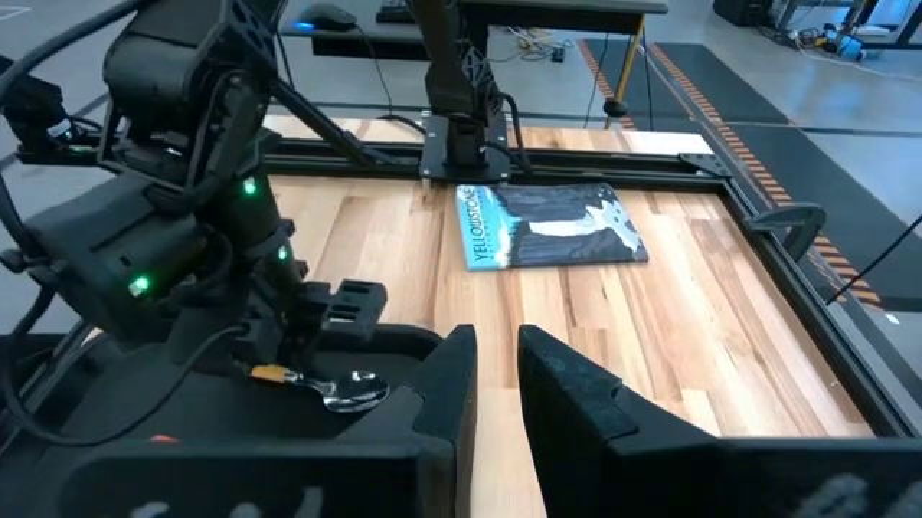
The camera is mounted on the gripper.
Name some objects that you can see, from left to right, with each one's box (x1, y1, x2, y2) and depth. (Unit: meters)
silver spoon: [295, 371, 389, 413], 0.413 m
Yellowstone book: [457, 183, 648, 271], 0.589 m

